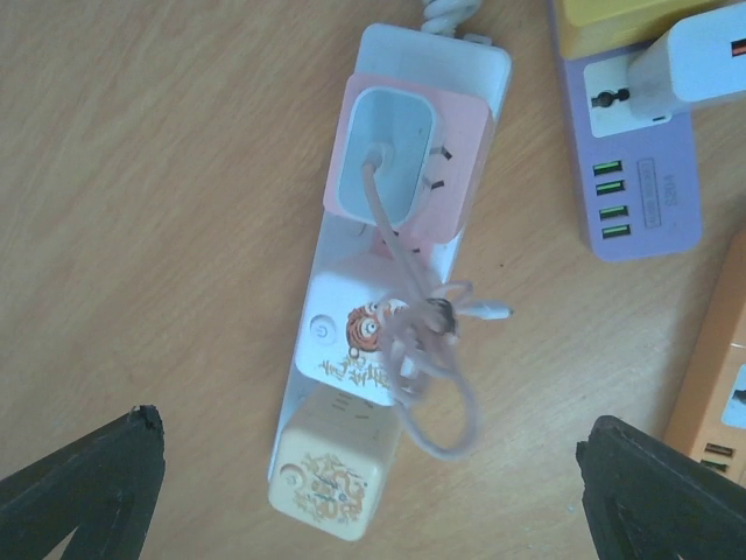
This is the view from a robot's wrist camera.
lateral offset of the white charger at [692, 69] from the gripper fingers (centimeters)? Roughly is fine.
Looks like 11 centimeters right.
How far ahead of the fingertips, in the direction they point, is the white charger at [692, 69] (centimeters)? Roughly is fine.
Still 10 centimeters.
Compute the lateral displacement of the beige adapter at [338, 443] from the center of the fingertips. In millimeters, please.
17 millimeters left.
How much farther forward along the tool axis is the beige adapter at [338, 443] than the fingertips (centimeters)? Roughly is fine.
10 centimeters ahead.
